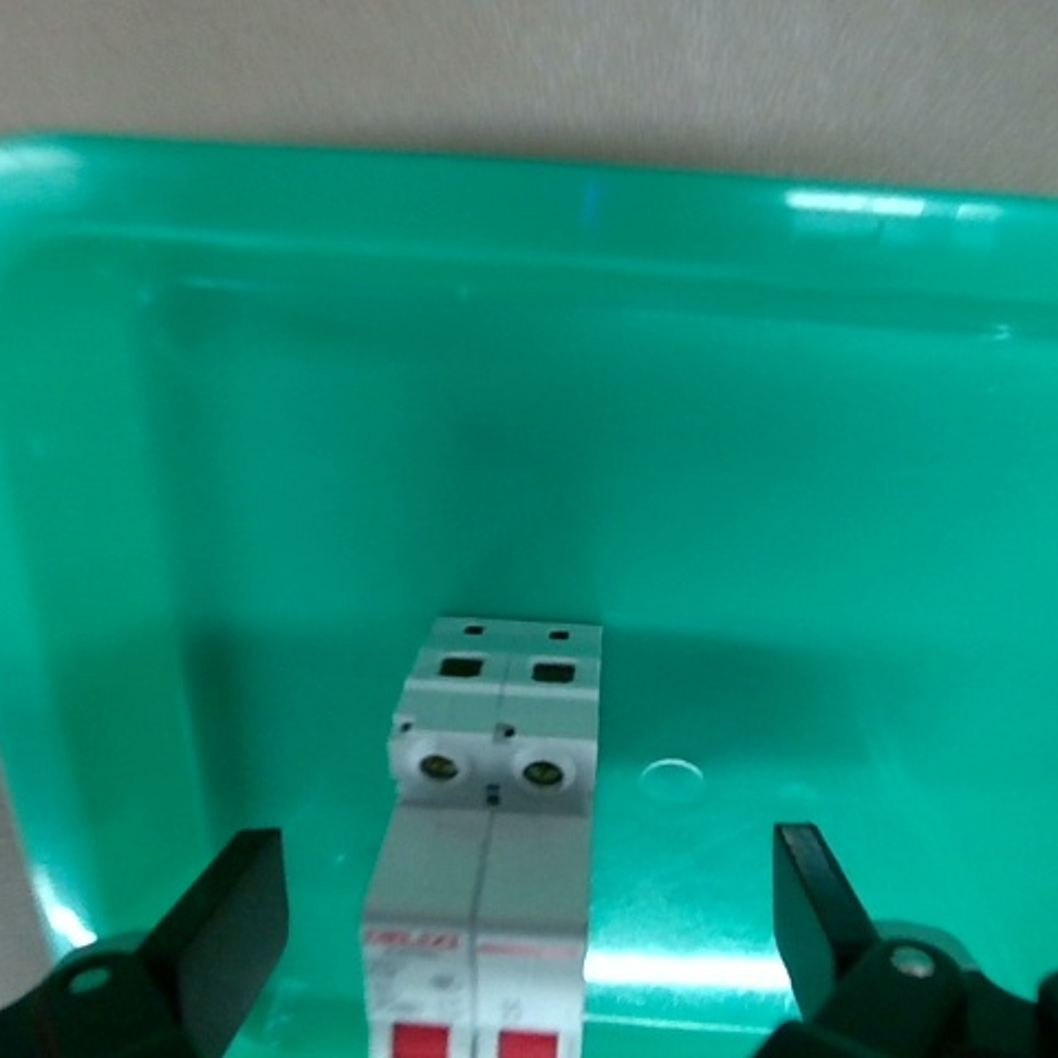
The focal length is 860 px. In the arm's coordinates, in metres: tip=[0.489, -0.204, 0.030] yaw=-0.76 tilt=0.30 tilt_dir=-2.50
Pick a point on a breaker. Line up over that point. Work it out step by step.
Breaker: at (492, 761)
Spot straight below the gripper: (528, 843)
Gap right in the picture ≈ -0.004 m
Gap up in the picture ≈ 0.026 m
Picture right, in the arm's axes = (cos(yaw), sin(yaw)) = (cos(-0.76), sin(-0.76)) = (0.725, -0.689)
Picture up, in the arm's axes = (-sin(yaw), cos(yaw)) = (0.689, 0.725)
Move = gap right × picture right + gap up × picture up = -0.004 × (0.725, -0.689) + 0.026 × (0.689, 0.725) = (0.015, 0.022) m
Target = tip + move = (0.489, -0.204) + (0.015, 0.022) = (0.504, -0.182) m
Length of the move = √(0.015² + 0.022²) = 0.027 m
Lined up before moving (within 0.02 m)? 0.027 ≥ 0.02, so no
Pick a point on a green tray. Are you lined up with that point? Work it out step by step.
Green tray: at (865, 441)
Spot straight below the gripper: (528, 843)
Gap right in the picture ≈ 0.063 m
Gap up in the picture ≈ 0.071 m
Picture right, in the arm's axes = (cos(yaw), sin(yaw)) = (cos(-0.76), sin(-0.76)) = (0.725, -0.689)
Picture up, in the arm's axes = (-sin(yaw), cos(yaw)) = (0.689, 0.725)
Move = gap right × picture right + gap up × picture up = 0.063 × (0.725, -0.689) + 0.071 × (0.689, 0.725) = (0.095, 0.008) m
Target = tip + move = (0.489, -0.204) + (0.095, 0.008) = (0.584, -0.196) m
Length of the move = √(0.095² + 0.008²) = 0.095 m
Lined up (within 0.02 m)? 0.095 ≥ 0.02, so no
